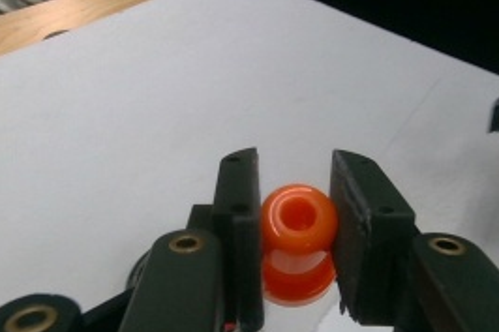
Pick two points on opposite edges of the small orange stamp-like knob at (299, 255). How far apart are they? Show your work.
True span ~ 3.0 cm
Edges: (299, 184), (299, 304)
Span in pixels = 304 - 184 = 120 px
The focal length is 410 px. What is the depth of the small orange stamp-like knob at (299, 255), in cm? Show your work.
Depth = focal length * true span / span in pixels = 410 * 3.0 / 120 = 10.2 cm
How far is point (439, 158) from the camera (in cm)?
32.4
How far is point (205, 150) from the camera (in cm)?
28.8
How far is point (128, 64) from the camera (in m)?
0.343
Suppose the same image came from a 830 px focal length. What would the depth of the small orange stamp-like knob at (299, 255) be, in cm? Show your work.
Depth = focal length * true span / span in pixels = 830 * 3.0 / 120 = 20.8 cm
